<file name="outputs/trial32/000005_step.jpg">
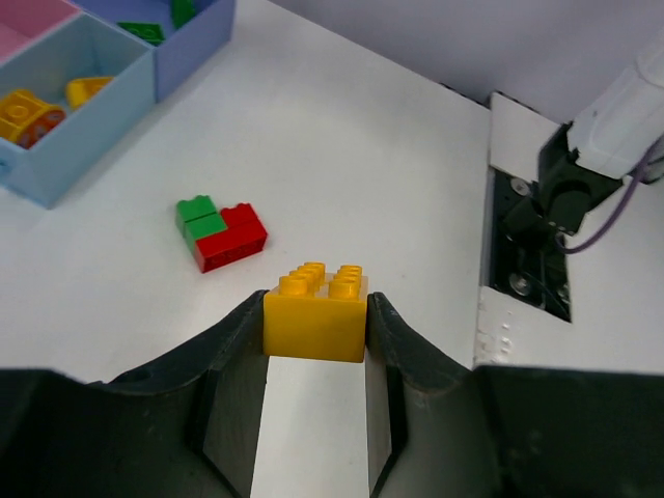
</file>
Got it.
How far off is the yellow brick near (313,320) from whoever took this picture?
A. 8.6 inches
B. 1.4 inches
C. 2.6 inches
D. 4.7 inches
D
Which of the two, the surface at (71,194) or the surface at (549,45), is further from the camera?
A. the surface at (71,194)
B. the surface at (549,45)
B
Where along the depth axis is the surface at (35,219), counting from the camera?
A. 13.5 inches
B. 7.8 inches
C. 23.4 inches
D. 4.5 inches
A
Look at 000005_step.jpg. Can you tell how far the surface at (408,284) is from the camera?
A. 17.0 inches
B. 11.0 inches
A
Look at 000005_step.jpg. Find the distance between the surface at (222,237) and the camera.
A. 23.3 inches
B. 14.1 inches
B
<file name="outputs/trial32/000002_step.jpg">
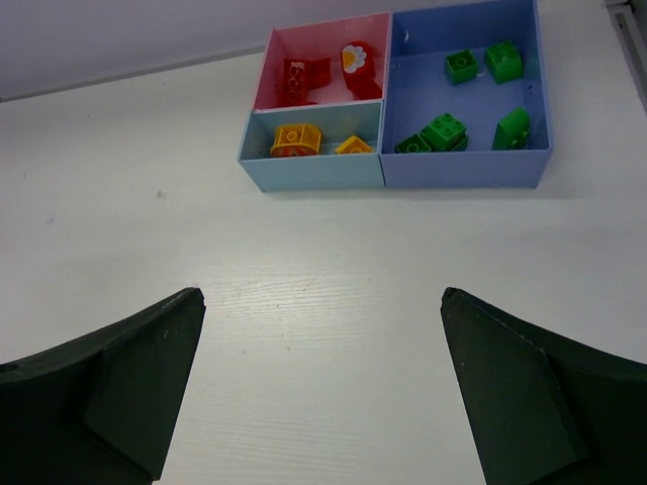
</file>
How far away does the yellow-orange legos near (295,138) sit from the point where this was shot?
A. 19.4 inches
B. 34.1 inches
A
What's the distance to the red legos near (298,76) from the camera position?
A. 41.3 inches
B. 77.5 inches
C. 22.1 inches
C
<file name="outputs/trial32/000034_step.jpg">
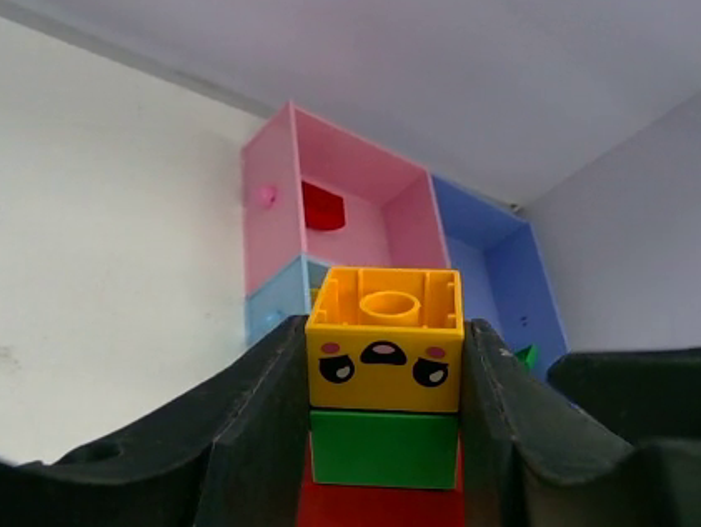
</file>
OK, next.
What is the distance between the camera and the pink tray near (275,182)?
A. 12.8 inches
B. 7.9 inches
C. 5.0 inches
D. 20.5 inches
D
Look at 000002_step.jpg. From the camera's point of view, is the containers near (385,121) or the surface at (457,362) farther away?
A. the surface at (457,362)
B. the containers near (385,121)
B
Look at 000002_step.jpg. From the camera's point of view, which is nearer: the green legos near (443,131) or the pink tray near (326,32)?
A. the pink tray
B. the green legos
B
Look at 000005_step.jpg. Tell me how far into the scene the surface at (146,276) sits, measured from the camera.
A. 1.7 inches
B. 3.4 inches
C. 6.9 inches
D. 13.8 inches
D
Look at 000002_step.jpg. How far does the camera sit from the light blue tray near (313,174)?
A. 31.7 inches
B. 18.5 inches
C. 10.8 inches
B
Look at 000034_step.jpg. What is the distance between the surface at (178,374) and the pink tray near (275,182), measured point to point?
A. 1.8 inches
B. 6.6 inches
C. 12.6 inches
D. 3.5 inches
B
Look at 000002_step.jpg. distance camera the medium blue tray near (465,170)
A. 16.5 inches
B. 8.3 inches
A
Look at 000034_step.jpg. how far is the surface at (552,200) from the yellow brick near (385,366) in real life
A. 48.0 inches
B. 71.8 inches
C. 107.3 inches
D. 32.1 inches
D
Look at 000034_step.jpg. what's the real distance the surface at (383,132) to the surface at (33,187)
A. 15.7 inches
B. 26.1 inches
A
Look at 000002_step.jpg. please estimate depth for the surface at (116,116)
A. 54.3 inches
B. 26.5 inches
B
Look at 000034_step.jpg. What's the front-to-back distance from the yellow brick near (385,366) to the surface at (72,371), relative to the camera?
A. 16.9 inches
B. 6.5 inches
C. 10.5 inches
C
